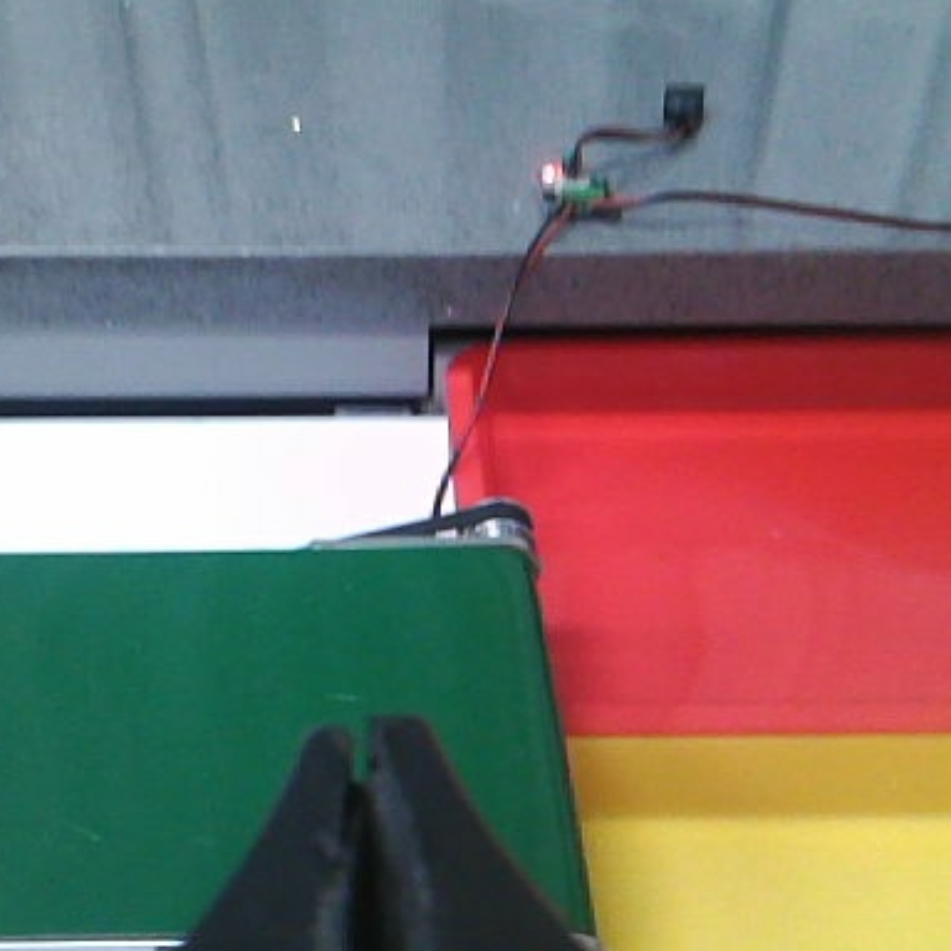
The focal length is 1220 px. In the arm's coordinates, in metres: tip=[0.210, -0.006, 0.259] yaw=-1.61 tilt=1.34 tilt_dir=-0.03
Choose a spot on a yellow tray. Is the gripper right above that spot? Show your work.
Yellow tray: at (882, 922)
Where the gripper would land: below the image
Offset right in the image ~ 0.148 m
Offset up in the image ~ 0.162 m
Image right, in the arm's axes = (cos(yaw), sin(yaw)) = (cos(-1.61), sin(-1.61)) = (-0.039, -0.999)
Image up, in the arm's axes = (-sin(yaw), cos(yaw)) = (0.999, -0.039)
Move = offset right * image right + offset up * image up = 0.148 * (-0.039, -0.999) + 0.162 * (0.999, -0.039) = (0.156, -0.154) m
New position = tip + move = (0.210, -0.006) + (0.156, -0.154) = (0.366, -0.160) m
Length of the move = sqrt(0.156**2 + (-0.154)**2) = 0.219 m
Lined up (within 0.02 m)? 0.219 >= 0.02, so no
